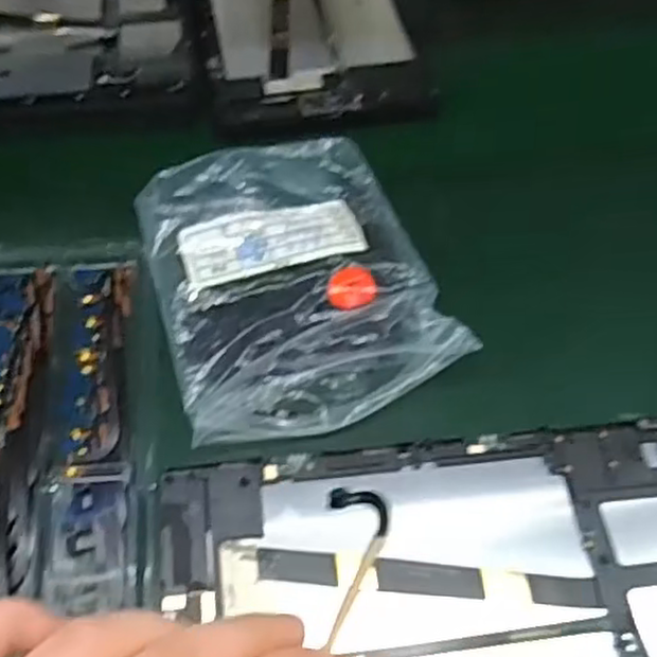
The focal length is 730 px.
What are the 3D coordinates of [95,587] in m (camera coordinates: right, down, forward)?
(-0.101, 0.113, 0.314)

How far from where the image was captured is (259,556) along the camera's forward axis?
0.307 meters

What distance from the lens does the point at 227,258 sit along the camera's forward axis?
39.1cm

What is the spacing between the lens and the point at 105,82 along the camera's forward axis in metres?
0.455

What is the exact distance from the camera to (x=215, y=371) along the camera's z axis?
1.217 feet

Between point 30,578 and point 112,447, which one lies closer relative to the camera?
point 30,578

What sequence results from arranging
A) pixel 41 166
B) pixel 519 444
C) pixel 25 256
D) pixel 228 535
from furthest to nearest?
1. pixel 41 166
2. pixel 25 256
3. pixel 519 444
4. pixel 228 535

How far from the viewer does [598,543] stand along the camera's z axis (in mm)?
321

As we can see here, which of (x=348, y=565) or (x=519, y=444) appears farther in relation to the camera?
(x=519, y=444)

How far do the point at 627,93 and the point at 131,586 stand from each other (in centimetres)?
54.8

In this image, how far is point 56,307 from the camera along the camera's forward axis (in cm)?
38.4

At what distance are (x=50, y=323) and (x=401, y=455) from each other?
0.634 feet

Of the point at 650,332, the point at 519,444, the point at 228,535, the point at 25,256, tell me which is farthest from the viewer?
the point at 650,332

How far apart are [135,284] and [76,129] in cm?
11.9

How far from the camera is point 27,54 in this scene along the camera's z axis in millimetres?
472

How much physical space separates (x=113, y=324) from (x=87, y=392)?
42mm

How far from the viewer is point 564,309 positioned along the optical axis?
64.3cm

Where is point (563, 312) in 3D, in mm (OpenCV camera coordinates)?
(202, -14, 643)

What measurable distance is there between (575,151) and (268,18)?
0.296m

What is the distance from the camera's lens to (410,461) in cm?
33.5

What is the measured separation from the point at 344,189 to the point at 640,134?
0.326 m

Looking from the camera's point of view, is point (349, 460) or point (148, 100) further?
point (148, 100)

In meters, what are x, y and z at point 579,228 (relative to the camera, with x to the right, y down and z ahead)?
(0.218, -0.087, 0.650)
